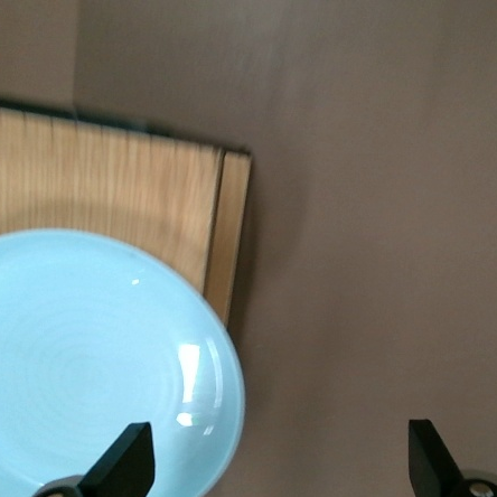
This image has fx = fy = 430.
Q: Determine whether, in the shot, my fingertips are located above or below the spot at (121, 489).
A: above
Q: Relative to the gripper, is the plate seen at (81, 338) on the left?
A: yes
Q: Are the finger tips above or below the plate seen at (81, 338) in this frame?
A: below
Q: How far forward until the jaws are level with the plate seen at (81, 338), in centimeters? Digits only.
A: 8.1
